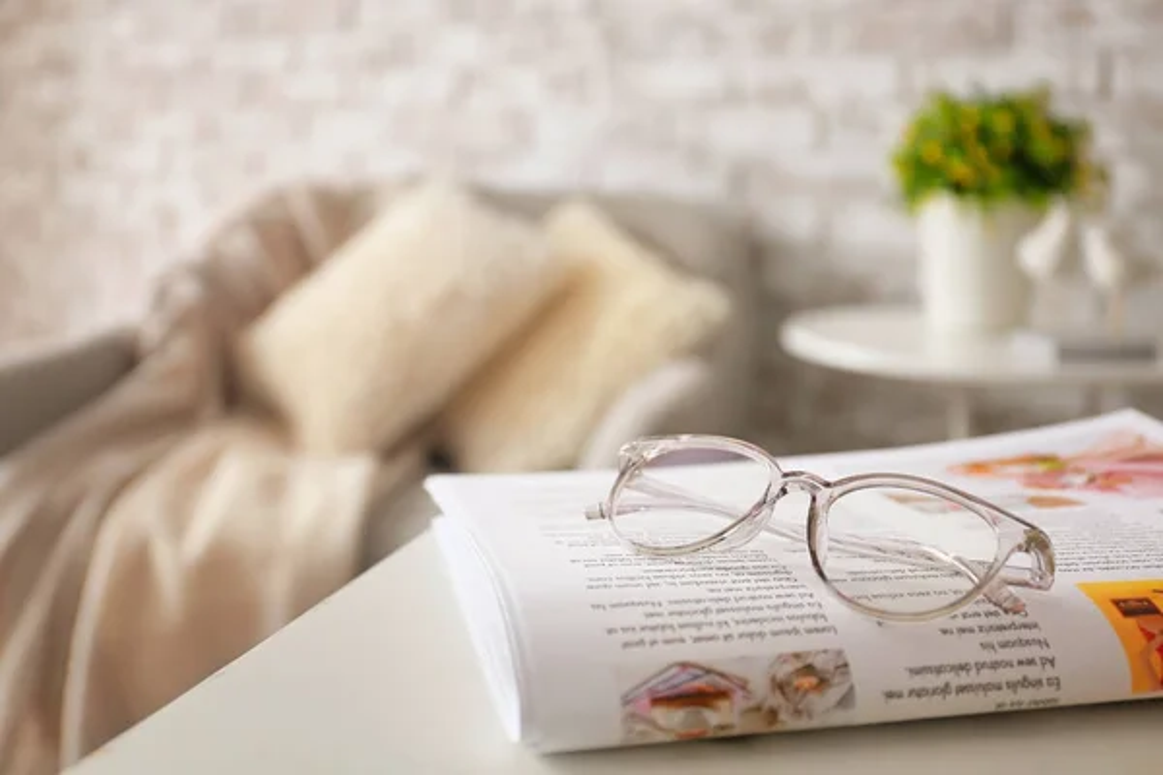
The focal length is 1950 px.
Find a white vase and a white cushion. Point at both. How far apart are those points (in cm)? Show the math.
White vase: pixel (972, 266), depth ≈ 226.0 cm
White cushion: pixel (398, 320), depth ≈ 249.6 cm
Difference across the image ≈ 68.9 cm
Depth difference = 249.6 - 226.0 = 23.6 cm
Straight-line distance = sqrt(difference across the image^2 + depth difference^2) = sqrt(68.9^2 + 23.6^2) = 72.8 cm
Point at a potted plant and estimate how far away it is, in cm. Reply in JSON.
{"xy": [985, 198], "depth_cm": 221.9}
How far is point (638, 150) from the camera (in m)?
2.930
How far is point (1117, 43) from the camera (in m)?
2.551
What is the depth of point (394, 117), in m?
3.164
